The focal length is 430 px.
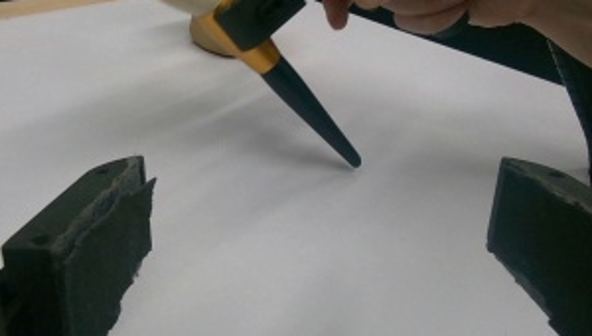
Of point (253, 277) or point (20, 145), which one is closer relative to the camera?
point (253, 277)

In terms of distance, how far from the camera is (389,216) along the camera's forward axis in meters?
0.268

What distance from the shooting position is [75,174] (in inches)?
9.38

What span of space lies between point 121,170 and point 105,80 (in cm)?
27.5

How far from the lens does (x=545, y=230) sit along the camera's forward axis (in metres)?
0.077

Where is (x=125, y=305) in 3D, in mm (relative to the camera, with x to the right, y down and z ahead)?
(-73, 58, 182)

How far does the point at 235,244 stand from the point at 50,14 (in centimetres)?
33.0

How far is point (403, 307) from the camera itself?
214mm

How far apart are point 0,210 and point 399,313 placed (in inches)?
7.96

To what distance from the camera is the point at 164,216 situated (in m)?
0.227

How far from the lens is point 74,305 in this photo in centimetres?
6.7

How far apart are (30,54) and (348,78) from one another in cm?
28.0

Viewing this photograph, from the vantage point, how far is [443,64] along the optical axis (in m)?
0.512

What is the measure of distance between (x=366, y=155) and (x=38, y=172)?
0.699 feet

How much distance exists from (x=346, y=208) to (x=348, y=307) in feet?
0.234

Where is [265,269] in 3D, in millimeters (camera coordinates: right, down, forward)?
(-15, 50, 215)

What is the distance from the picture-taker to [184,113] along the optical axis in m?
0.311

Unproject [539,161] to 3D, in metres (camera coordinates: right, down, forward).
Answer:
(0.207, -0.006, 0.370)

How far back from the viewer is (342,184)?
0.283m

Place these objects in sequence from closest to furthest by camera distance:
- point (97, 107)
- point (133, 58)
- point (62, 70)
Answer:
point (97, 107)
point (62, 70)
point (133, 58)

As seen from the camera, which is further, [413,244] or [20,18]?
[20,18]

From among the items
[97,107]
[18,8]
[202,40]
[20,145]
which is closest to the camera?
[20,145]

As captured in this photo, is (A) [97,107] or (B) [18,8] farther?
(B) [18,8]
